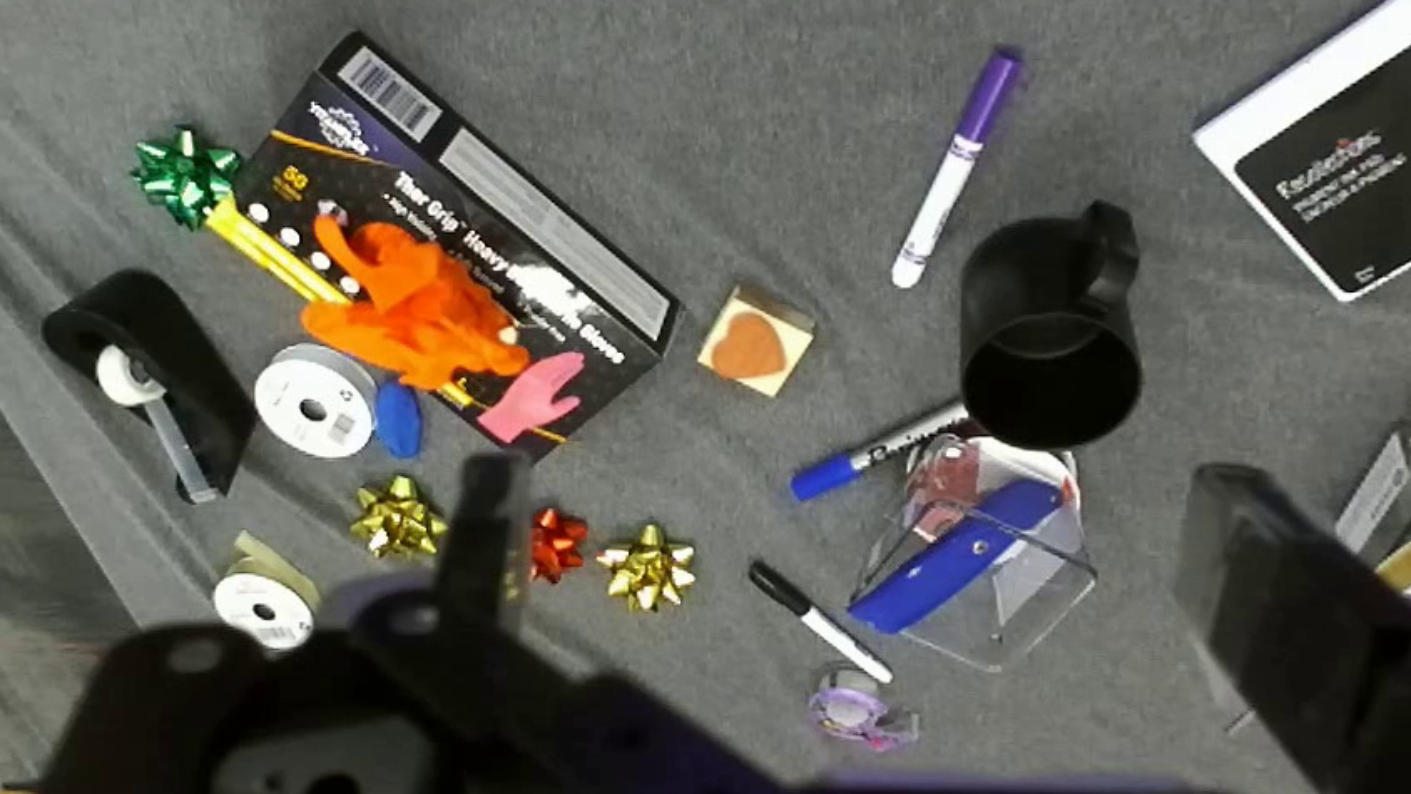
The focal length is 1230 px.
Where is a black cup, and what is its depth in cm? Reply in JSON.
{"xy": [1052, 373], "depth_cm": 65.1}
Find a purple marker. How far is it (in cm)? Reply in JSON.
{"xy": [1000, 72], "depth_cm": 60.6}
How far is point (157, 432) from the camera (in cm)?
83.1
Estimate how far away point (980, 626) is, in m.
0.762
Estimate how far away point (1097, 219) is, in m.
0.615
